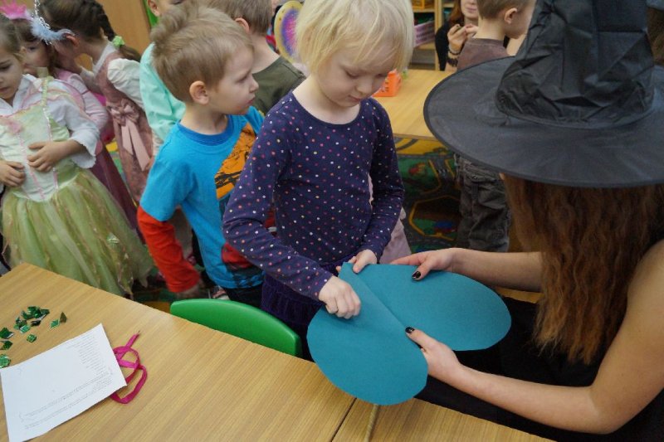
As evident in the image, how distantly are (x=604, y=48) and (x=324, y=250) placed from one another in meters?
0.74

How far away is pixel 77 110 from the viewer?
1.90m

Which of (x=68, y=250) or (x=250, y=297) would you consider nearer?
(x=250, y=297)

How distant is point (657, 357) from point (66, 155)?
6.50ft

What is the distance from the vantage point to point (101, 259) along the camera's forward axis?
78.7 inches

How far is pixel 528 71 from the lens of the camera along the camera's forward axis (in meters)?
0.62

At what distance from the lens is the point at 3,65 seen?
1621mm

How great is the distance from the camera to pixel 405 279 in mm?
974

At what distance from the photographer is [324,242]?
3.70ft

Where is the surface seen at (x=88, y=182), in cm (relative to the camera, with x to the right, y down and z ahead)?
(-105, -17, 195)

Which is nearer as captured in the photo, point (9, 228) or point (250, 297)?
point (250, 297)

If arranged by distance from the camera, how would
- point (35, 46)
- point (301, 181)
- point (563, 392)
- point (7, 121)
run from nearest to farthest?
1. point (563, 392)
2. point (301, 181)
3. point (7, 121)
4. point (35, 46)

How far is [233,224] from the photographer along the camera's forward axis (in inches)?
36.0

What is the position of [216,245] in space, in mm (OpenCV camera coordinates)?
(-377, 78, 1475)

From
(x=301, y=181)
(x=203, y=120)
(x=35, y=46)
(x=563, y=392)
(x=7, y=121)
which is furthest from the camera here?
(x=35, y=46)

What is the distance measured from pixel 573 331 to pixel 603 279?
14cm

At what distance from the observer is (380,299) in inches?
36.1

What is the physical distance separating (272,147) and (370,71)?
249 mm

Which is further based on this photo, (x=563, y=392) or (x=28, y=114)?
(x=28, y=114)

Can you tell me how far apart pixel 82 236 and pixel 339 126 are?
1.44 m

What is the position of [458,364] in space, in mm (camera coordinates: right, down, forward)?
(233, 264, 834)

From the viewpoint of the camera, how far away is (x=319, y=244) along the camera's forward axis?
1.13m

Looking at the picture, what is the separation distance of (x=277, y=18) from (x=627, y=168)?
219 cm
